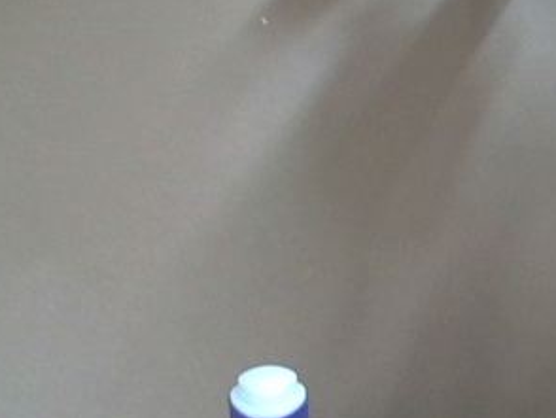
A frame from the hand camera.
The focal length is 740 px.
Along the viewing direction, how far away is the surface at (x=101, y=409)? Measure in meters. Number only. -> 0.31
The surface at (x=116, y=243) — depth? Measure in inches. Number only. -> 14
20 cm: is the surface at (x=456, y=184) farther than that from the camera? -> yes
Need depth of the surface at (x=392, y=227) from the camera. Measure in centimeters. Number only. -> 37
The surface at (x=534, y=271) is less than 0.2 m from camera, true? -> no
